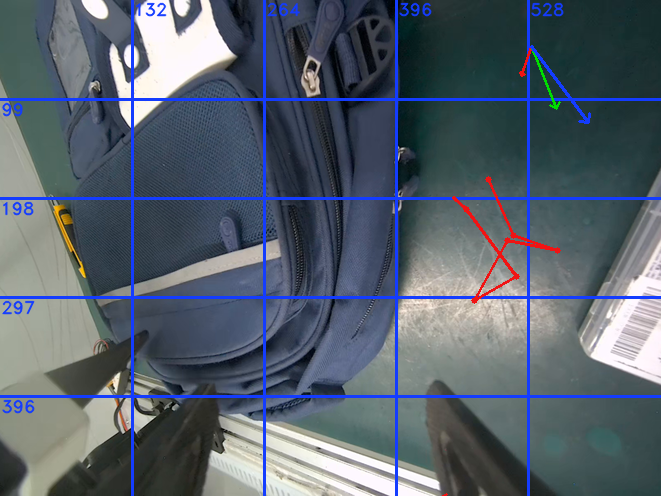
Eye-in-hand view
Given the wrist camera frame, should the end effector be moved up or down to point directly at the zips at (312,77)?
up
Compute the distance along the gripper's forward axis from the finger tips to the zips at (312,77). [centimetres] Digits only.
10.1
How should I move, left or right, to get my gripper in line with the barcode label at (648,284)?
right
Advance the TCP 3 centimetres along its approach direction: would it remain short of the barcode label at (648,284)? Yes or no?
yes
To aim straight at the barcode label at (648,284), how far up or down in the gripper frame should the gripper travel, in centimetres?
up: 0.7
